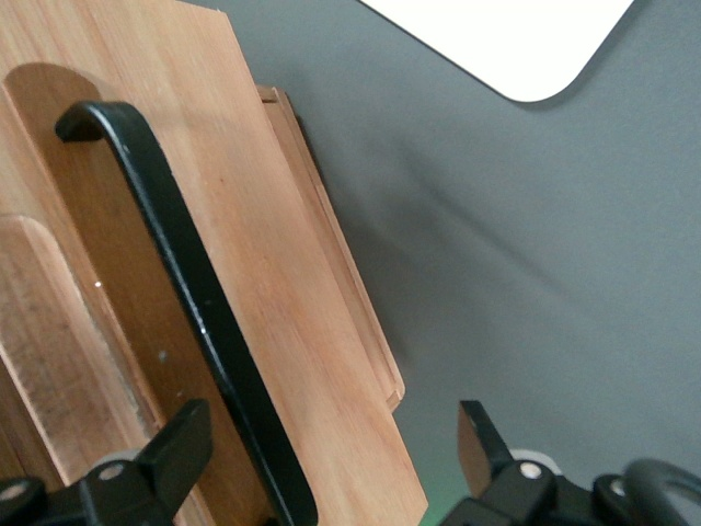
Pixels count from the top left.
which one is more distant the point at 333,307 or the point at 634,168 The point at 634,168
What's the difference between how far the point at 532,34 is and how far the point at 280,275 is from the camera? Around 9.3 centimeters
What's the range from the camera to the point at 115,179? Around 15.4 centimeters
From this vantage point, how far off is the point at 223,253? Around 18.2 centimeters
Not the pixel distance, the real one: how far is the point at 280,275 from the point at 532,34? Around 25.2 centimeters
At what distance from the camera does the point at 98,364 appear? Around 14.3 centimeters
